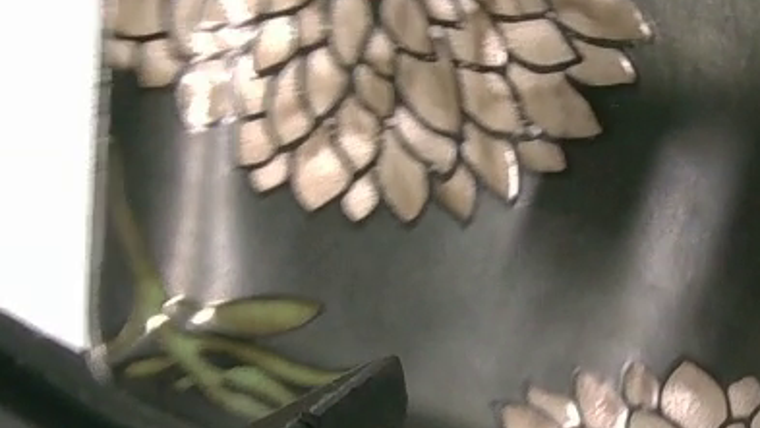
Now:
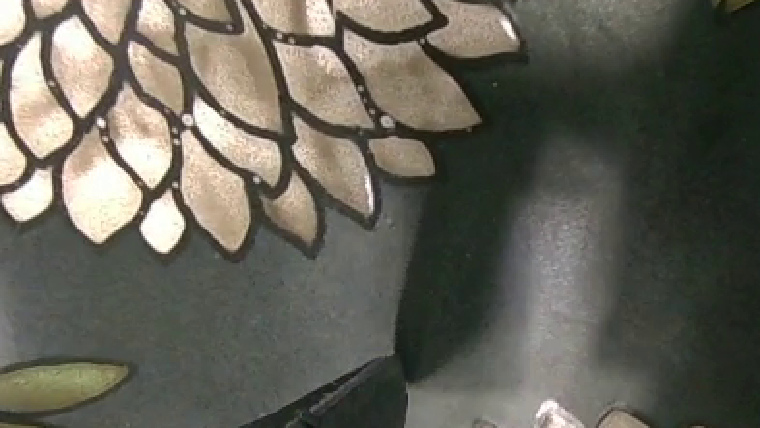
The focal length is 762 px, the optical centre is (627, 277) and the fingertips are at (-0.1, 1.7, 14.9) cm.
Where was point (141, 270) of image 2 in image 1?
[340, 232]
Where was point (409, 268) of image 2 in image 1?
[536, 240]
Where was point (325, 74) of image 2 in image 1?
[492, 93]
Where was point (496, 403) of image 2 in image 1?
[591, 352]
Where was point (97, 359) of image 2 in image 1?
[299, 297]
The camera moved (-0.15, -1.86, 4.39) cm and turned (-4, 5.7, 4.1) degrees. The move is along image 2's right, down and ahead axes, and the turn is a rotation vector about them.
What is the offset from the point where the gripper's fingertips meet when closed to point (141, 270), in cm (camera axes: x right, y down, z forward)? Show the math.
Match in image 1: (340, 232)
Lens distortion: small
Corrected for the turn = (340, 232) rotated by (4, -5.7, -4.1) degrees = (243, 200)
Parallax in x = 243 - 141 = 102 px
Pixels from centre = 243 - 627 = -384 px
Depth = (focal length × move right - pixels from centre × move ahead) / parallax = (762 × (-0.15) - (-384) × 4.39) / 102 = (-114.3 - (-1685.76)) / 102 = 1571.46 / 102 = 15.4 cm
Right of the camera = (x - centre x) × depth / focal length = (141 - 627) × 15.4 / 762 = -9.8 cm
Down from the camera = (y - centre y) × depth / focal length = (270 - 277) × 15.4 / 762 = -0.1 cm
Offset = (right, down, depth) - fingertips = (-9.8, -0.1, 15.4) - (-0.1, 1.7, 14.9) = (-9.7, -1.8, 0.5) cm
Is that point where the fingertips would close? no
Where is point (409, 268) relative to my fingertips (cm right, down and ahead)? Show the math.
Match in image 1: (536, 240)
Lens distortion: small
Corrected for the turn = (536, 240) rotated by (4, -5.7, -4.1) degrees = (453, 195)
Parallax in y = 195 - 268 = -73 px
Pixels from centre = 195 - 277 = -82 px
Depth = (focal length × move down - pixels from centre × move ahead) / parallax = (762 × (-1.86) - (-82) × 4.39) / (-73) = (-1417.32 - (-359.98)) / (-73) = -1057.34 / (-73) = 14.5 cm
Right of the camera = (x - centre x) × depth / focal length = (409 - 627) × 14.5 / 762 = -4.1 cm
Down from the camera = (y - centre y) × depth / focal length = (268 - 277) × 14.5 / 762 = -0.2 cm
Offset = (right, down, depth) - fingertips = (-4.1, -0.2, 14.5) - (-0.1, 1.7, 14.9) = (-4.0, -1.9, -0.4) cm
Is that point where the fingertips would close? maybe
